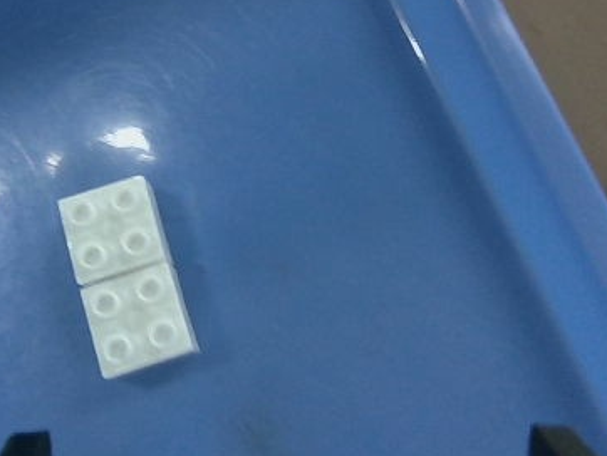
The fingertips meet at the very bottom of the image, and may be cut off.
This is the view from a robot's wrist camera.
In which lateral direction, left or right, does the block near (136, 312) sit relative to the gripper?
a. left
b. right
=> a. left
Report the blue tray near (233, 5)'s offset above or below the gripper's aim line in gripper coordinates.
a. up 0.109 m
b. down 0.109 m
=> a. up 0.109 m
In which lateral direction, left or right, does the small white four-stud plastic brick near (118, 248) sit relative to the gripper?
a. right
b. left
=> b. left
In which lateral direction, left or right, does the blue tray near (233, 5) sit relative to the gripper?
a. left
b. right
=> a. left
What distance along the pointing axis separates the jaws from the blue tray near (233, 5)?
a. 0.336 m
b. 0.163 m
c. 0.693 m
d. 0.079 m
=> b. 0.163 m
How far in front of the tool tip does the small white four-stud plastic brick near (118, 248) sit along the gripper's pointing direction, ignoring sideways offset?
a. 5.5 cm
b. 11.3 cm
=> b. 11.3 cm
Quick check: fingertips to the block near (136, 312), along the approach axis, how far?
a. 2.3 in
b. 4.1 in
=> b. 4.1 in
